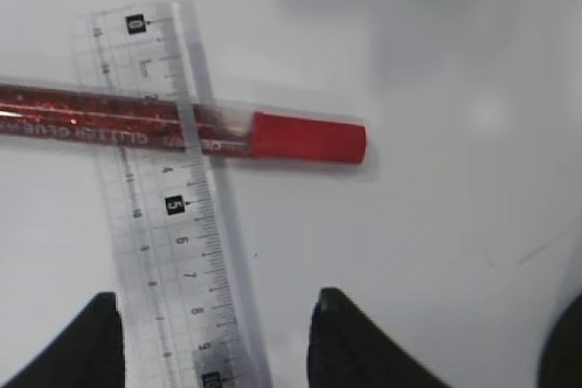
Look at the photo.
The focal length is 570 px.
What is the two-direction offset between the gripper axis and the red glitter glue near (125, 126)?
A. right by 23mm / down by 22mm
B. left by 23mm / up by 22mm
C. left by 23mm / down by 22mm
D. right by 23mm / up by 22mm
B
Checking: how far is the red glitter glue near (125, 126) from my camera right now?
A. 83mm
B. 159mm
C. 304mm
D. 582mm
B
